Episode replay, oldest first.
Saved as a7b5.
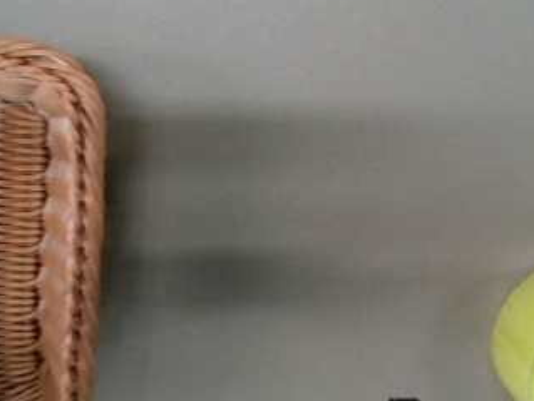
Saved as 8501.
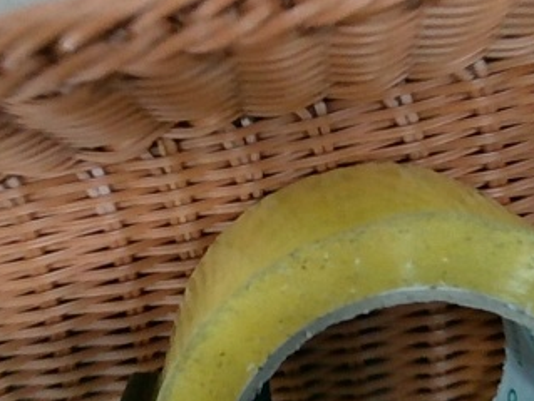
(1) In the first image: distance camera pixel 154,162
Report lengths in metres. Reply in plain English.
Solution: Pixel 154,162 sits about 0.354 meters away.
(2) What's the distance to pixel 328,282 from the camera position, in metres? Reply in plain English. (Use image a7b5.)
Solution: 0.389 meters or so.
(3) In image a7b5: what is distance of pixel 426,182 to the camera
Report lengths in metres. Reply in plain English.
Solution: The depth is 0.378 meters.
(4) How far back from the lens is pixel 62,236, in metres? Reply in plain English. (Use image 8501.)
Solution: Somewhere near 0.177 meters.
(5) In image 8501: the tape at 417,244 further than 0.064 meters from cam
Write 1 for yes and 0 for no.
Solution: 1
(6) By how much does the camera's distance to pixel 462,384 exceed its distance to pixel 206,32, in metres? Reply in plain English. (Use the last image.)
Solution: 0.089 meters more distance.
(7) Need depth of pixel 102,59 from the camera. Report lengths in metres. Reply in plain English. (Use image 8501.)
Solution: Roughly 0.111 meters.
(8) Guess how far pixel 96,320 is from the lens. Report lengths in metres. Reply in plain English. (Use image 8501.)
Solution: It's roughly 0.185 meters from the lens.
